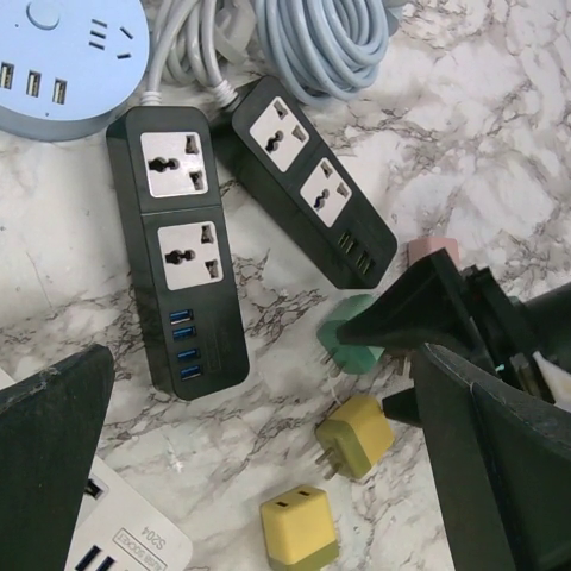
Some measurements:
the black power strip @ [157, 137] broader than 4 inches
True or false? -> false
Report the depth value at the white power strip @ [126, 538]. In inches, please. Round it. -> 10
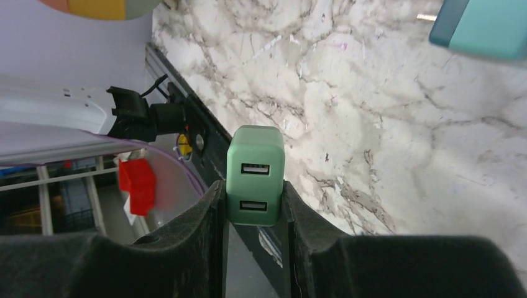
Report the depth value at the teal plug @ [255, 153]. In inches, please. Round it. -> 5
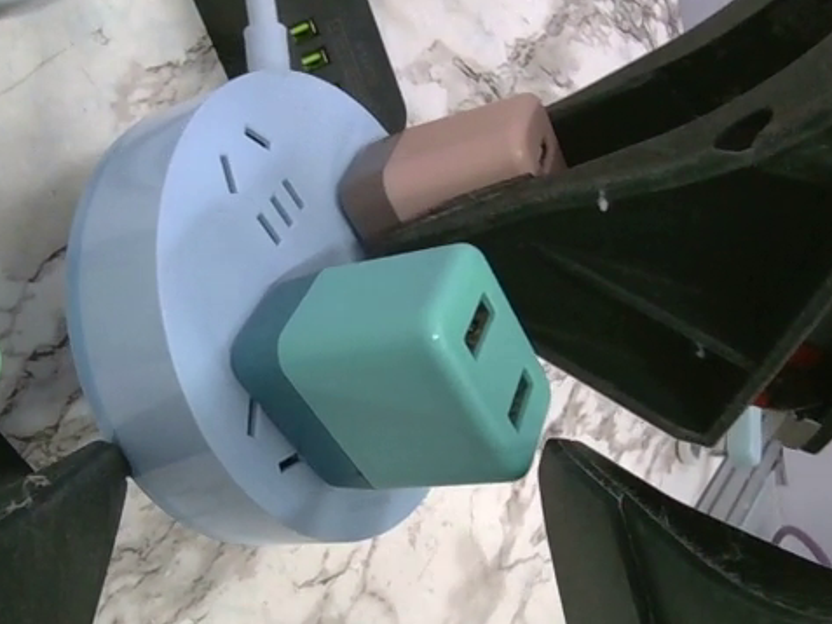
Report the depth value at the black power strip @ [325, 11]. In inches, please. Round it. -> 10
